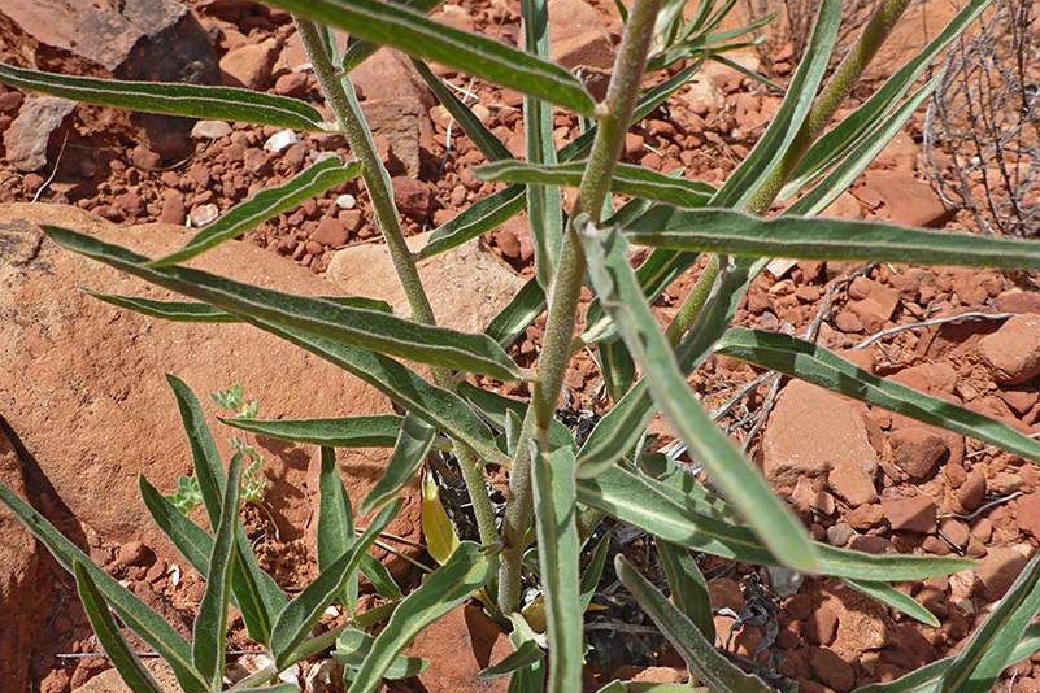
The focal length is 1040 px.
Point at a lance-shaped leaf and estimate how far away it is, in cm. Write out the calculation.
Pixel: (307, 312)
Edge pixels: (42, 226), (517, 370)
Apparent span = √((517 − 42)² + (370 − 226)²) = 496 px
True span ≈ 9.3 cm
Distance from the camera = focal length × true span ÷ apparent span = 1040 × 9.3 ÷ 496 = 19.5 cm
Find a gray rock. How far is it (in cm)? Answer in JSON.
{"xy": [100, 33], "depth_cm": 42.8}
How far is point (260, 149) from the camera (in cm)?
43.9
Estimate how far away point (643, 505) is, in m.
0.221
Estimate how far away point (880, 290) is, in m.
0.400
